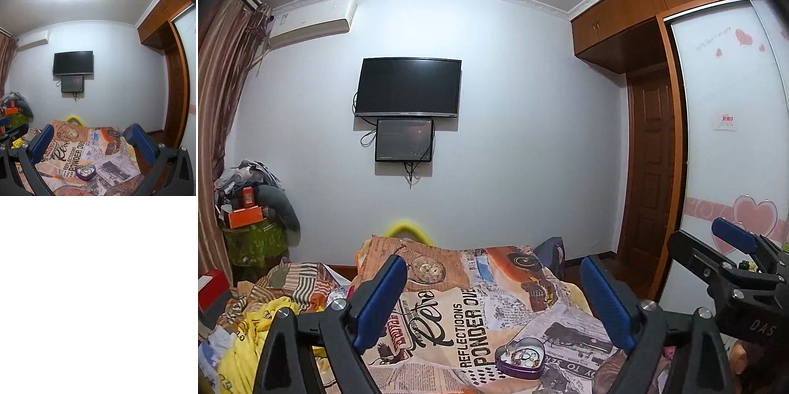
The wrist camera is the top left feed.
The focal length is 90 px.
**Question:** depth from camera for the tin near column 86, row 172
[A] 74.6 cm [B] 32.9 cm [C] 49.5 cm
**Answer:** B

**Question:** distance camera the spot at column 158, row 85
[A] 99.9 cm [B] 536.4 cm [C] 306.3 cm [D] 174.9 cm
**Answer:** D

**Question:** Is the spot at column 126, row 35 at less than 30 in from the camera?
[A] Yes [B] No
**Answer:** B

